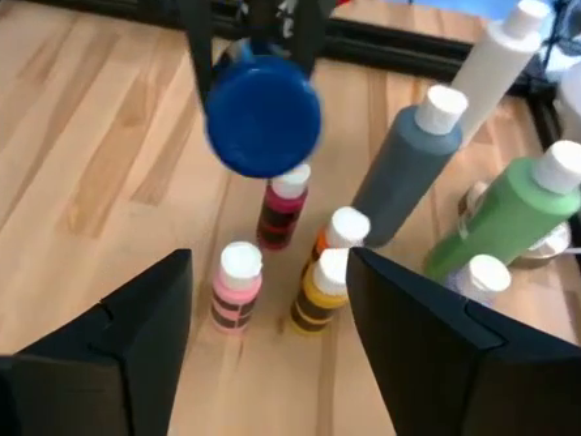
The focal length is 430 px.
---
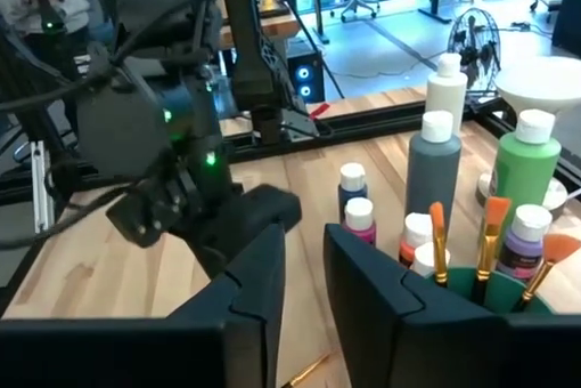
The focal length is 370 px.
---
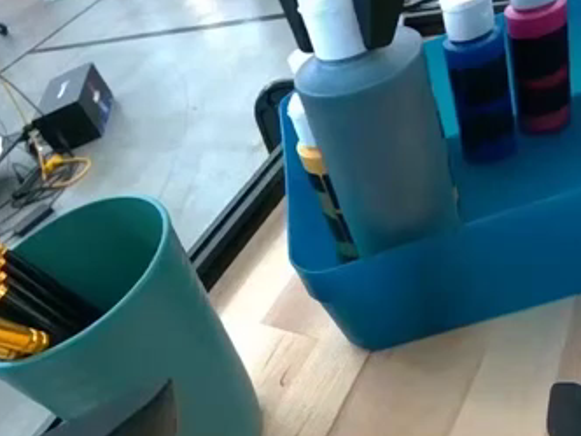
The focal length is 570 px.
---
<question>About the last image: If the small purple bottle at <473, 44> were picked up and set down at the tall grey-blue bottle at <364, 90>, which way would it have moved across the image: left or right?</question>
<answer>Left</answer>
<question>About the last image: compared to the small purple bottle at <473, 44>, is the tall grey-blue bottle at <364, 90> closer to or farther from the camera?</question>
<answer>Closer</answer>
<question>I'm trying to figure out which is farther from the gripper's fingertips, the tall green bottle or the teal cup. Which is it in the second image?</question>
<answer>The tall green bottle</answer>
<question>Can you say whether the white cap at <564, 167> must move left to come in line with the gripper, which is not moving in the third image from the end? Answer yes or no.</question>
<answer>Yes</answer>
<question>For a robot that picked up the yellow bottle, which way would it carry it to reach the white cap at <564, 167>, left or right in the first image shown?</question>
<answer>Right</answer>
